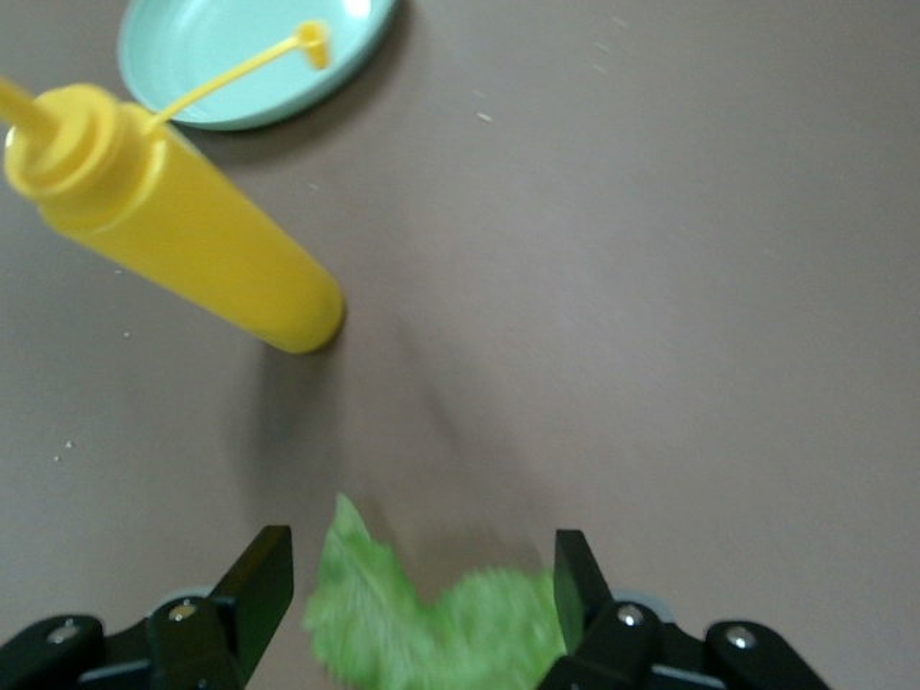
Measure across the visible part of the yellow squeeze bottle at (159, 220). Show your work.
Real size: about 4.5 cm
Opposite edges: (133, 270), (196, 151)
Size in pixels = sqrt((196 - 133)^2 + (270 - 151)^2) = 135 px
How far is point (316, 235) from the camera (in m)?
0.315
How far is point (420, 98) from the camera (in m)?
0.331
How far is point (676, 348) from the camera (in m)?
0.247
